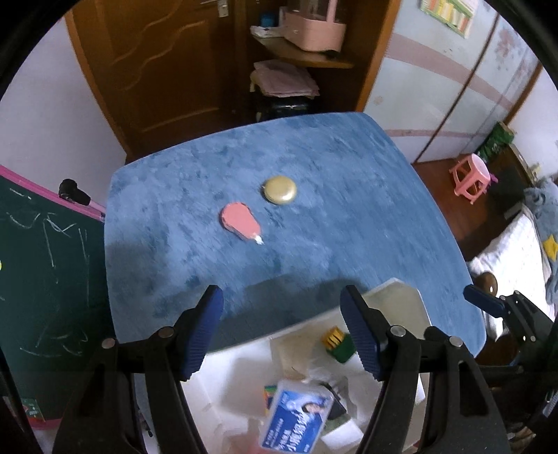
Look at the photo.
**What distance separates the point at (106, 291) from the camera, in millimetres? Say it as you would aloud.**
Three hundred seventy-nine millimetres

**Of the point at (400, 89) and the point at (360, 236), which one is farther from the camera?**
The point at (400, 89)

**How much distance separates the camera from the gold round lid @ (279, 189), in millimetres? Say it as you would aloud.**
Three hundred forty-six millimetres

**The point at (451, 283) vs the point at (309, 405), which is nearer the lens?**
The point at (309, 405)

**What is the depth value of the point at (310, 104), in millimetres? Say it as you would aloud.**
Nine hundred twenty-four millimetres

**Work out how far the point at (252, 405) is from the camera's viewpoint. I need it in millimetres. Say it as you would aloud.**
Two hundred twenty-six millimetres

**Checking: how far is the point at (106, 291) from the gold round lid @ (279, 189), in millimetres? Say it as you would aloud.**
Four hundred seventy-one millimetres

